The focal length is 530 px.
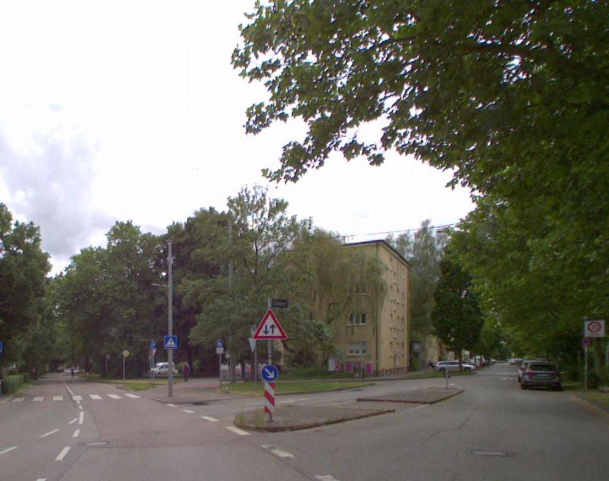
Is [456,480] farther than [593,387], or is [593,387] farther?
[593,387]

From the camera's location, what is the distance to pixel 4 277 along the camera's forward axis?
2697 centimetres

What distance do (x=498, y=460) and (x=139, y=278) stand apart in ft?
186

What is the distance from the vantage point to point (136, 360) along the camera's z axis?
5706cm

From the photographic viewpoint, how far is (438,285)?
65.5 meters

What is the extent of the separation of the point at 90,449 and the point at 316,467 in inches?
168

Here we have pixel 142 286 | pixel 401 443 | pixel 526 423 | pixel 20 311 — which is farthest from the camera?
pixel 142 286

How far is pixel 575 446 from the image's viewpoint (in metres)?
10.5

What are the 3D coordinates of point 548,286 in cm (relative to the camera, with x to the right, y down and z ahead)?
(778, 173, 2047)

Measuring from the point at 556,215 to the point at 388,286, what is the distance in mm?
40039

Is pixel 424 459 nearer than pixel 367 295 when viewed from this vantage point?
Yes

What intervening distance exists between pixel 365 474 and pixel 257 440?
3.71m

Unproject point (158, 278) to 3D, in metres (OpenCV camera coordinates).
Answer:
(-16.39, 3.78, 58.65)

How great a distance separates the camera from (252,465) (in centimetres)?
769

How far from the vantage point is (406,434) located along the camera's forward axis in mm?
11484

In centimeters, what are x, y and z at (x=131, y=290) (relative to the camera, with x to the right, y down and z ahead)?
(-2047, 533, 6107)

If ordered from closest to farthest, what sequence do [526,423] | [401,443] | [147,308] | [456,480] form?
[456,480]
[401,443]
[526,423]
[147,308]

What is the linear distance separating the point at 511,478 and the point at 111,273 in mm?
57526

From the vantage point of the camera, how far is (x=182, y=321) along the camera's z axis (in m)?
56.2

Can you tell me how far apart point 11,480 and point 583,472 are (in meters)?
7.78

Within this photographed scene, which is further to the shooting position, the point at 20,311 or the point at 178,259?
the point at 178,259

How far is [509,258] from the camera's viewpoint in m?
20.1

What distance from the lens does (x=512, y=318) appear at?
36567 millimetres
